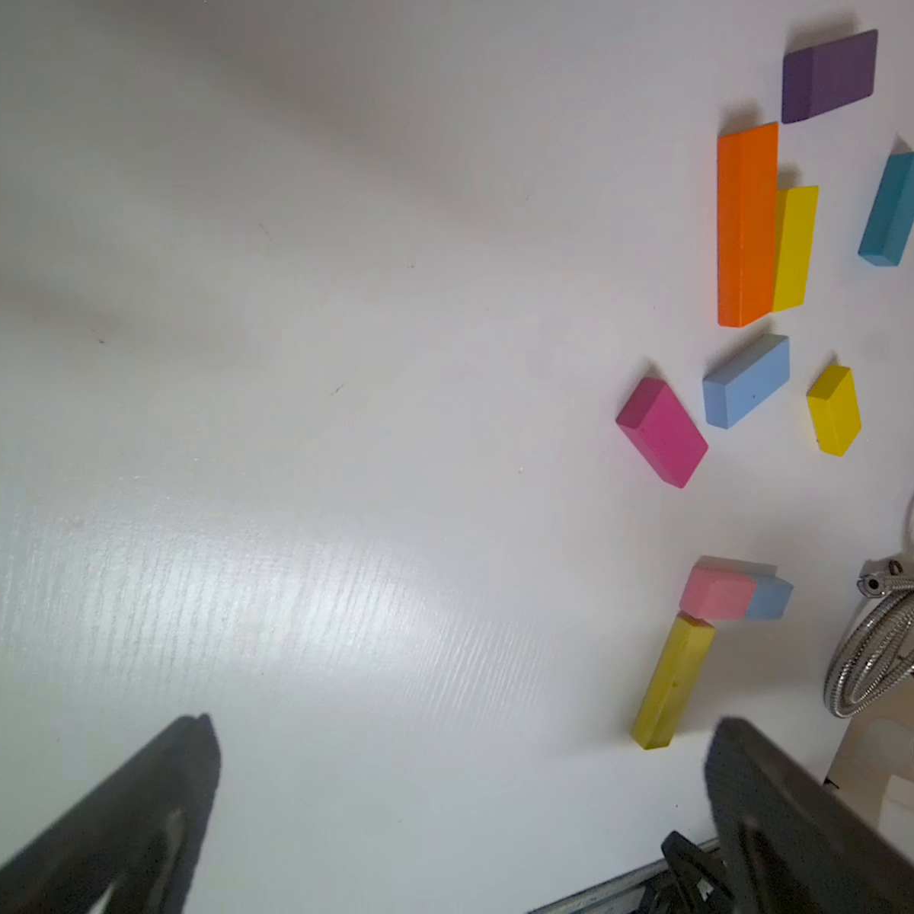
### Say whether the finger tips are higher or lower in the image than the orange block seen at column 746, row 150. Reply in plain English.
The finger tips are lower in the image.

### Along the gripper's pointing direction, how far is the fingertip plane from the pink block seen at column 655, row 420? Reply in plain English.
Ignoring sideways offset, the pink block seen at column 655, row 420 is ahead of the fingertips along the gripper's axis by 18.1cm.

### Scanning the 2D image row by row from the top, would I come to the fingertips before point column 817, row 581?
No.

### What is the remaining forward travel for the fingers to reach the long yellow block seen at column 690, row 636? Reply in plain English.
The approach depth from the fingertips to the long yellow block seen at column 690, row 636 is about 19.0cm.

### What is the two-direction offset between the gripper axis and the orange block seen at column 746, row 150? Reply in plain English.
To center the orange block seen at column 746, row 150 on the tool axis, the gripper moves 13.7cm to the right and 10.0cm up.

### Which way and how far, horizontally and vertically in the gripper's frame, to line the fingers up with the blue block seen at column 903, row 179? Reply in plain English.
The sideways and vertical offset from the gripper's axis to the blue block seen at column 903, row 179 is 28.0cm to the right and 8.9cm up.

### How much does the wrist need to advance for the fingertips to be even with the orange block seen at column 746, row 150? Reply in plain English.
Along the gripper's pointing direction, the orange block seen at column 746, row 150 lies ahead of the fingertips by 21.9cm.

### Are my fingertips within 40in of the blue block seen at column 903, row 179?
yes

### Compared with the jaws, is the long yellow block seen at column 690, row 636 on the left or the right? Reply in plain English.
Aligning the TCP with the long yellow block seen at column 690, row 636 requires a shift to the right.

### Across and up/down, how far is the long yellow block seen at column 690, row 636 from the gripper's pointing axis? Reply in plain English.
To line the gripper up with the long yellow block seen at column 690, row 636 in its own frame, it should move 15.1cm to the right and 16.7cm down.

